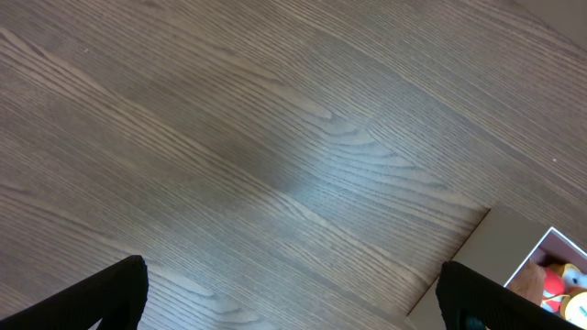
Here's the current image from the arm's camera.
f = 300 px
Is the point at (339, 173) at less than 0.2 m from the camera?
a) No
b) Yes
a

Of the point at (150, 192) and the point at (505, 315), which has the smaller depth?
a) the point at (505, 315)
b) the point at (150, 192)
a

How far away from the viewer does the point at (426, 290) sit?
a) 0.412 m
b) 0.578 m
a

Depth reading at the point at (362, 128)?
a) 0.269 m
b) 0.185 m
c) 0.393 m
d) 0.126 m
c

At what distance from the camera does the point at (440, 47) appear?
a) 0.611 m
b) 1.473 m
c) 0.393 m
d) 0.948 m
c

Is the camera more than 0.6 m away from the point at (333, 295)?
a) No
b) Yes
a

